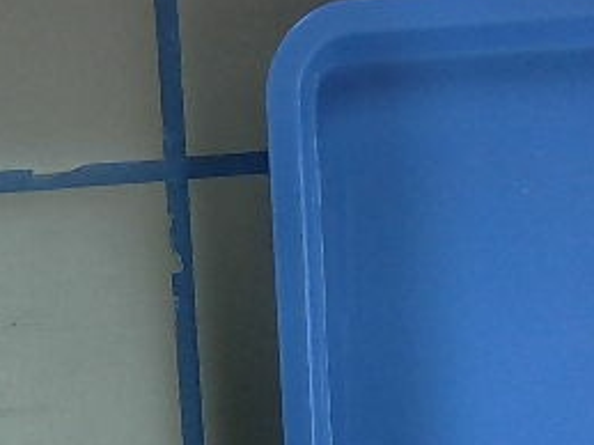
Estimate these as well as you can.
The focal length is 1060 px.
Measured in 3D, the distance from the spot at <81, 125> to the spot at <8, 72> is 1.6 inches.
In camera coordinates, the spot at <407, 297> has a depth of 19.7 inches.
In this image, the depth of the spot at <81, 125> is roughly 18.7 inches.
The distance between the lens and the spot at <152, 74> is 18.8 inches.
